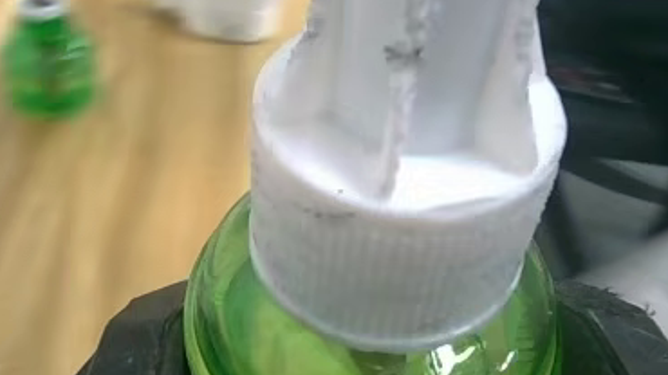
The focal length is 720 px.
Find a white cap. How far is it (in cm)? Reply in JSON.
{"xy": [412, 125], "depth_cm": 5.7}
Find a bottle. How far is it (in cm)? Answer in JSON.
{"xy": [376, 354], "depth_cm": 6.6}
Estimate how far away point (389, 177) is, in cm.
5.6
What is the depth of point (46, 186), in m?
0.308
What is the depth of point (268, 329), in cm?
6.8
